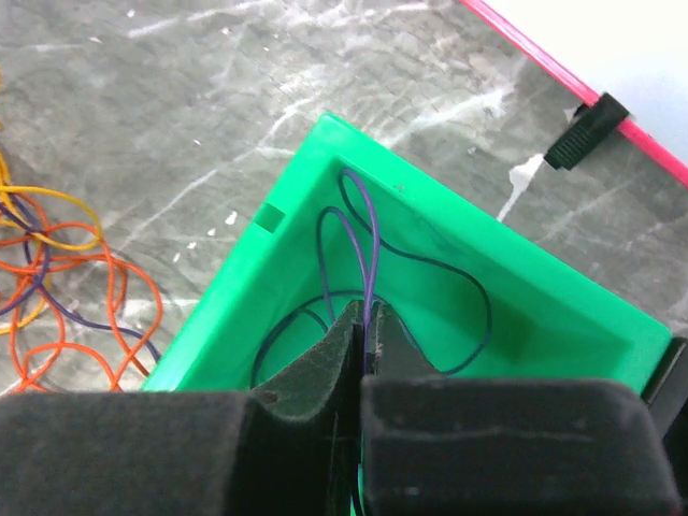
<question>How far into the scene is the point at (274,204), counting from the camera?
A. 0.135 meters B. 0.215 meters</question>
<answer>A</answer>
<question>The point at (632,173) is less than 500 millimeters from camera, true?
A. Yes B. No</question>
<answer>A</answer>
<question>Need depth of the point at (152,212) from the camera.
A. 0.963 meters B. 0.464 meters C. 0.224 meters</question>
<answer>C</answer>
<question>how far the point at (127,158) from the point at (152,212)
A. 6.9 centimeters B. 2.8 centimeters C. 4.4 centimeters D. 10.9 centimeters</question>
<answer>B</answer>
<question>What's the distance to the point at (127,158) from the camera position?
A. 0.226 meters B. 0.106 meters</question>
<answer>A</answer>
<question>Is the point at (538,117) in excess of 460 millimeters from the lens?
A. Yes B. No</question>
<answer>B</answer>
